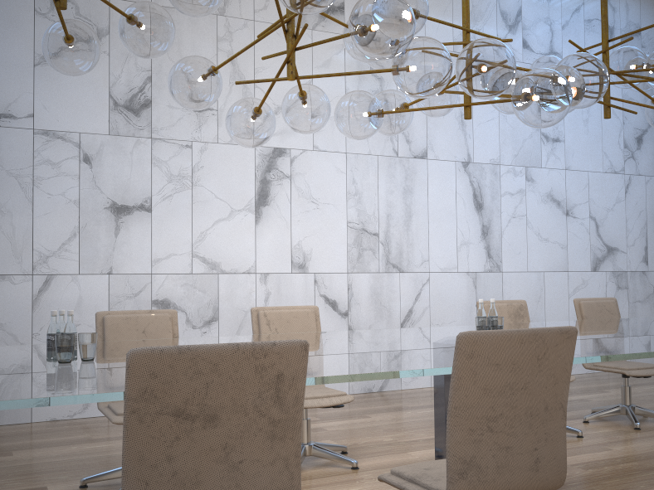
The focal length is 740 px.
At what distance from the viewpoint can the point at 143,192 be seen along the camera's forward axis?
266 inches

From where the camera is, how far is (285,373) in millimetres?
2030

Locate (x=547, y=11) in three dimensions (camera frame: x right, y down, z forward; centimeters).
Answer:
(269, -286, 894)

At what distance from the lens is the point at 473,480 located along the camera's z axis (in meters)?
2.33

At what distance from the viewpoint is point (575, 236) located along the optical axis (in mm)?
8955

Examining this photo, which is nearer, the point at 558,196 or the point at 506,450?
the point at 506,450

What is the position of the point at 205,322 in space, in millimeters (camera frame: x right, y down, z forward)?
(-1141, 725, 6944)

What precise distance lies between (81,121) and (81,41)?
9.96ft

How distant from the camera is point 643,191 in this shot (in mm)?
9492

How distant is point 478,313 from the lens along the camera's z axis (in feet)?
13.3

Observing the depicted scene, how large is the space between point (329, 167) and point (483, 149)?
1.99 m

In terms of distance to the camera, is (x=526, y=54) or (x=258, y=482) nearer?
(x=258, y=482)

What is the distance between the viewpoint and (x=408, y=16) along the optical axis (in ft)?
9.93

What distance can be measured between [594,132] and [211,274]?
525 cm

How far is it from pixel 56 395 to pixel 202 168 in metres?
5.01

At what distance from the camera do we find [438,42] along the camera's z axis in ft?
11.0

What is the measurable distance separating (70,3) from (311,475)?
15.3 ft

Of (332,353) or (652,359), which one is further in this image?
(652,359)

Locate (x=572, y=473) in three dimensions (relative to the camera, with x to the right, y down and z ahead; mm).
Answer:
(1460, 1359, 4333)

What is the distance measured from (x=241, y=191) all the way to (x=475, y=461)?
514 centimetres

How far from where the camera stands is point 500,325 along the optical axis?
3.98 meters

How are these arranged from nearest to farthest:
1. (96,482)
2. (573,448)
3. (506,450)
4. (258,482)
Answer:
(258,482) → (506,450) → (96,482) → (573,448)

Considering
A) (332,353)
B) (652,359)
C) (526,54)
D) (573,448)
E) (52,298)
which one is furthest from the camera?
(652,359)
